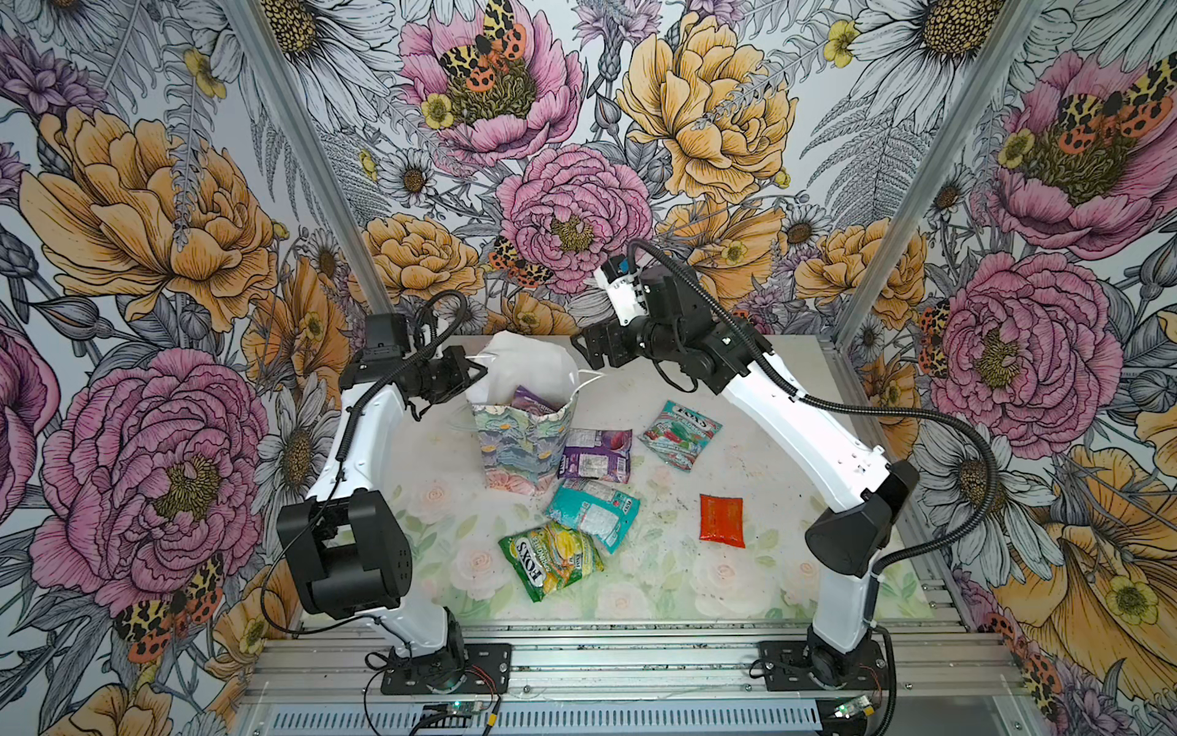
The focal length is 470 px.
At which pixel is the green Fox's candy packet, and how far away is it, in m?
(555, 551), 0.845 m
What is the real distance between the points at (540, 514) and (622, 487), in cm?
17.5
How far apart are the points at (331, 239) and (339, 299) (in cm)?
12.5
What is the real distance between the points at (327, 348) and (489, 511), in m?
0.474
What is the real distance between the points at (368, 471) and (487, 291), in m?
0.749
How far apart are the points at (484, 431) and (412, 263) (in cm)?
52.5
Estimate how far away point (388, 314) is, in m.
0.666
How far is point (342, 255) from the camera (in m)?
1.021
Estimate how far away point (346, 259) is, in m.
1.032
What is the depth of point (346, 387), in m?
0.583
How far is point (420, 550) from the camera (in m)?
0.885
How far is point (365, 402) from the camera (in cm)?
55.2
